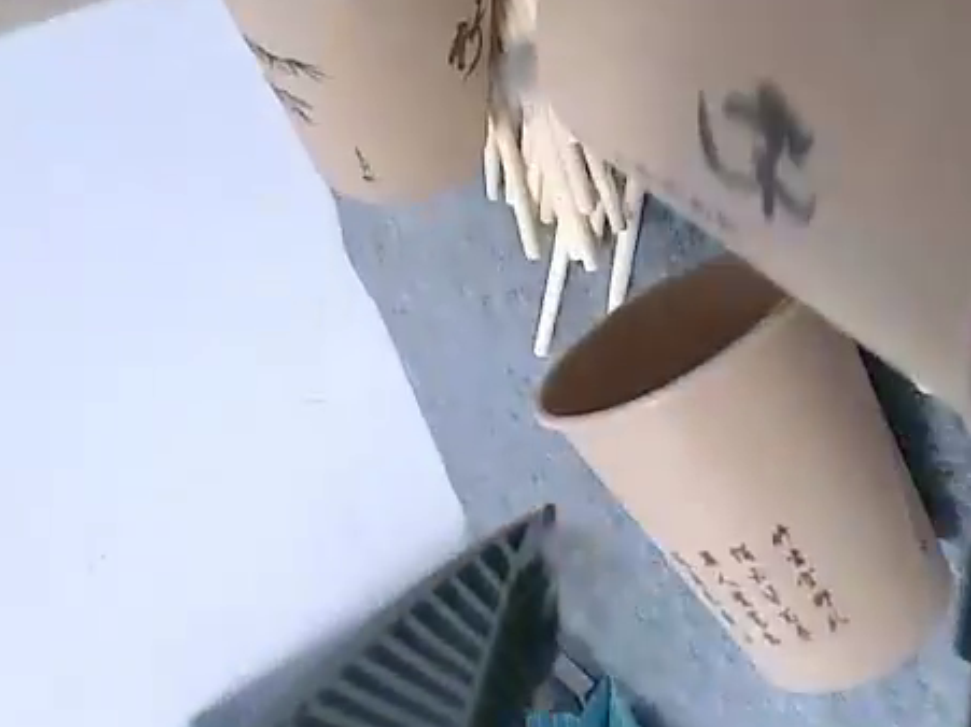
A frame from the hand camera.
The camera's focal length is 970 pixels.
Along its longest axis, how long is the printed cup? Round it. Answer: approximately 4 in
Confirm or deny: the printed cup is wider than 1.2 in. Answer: yes
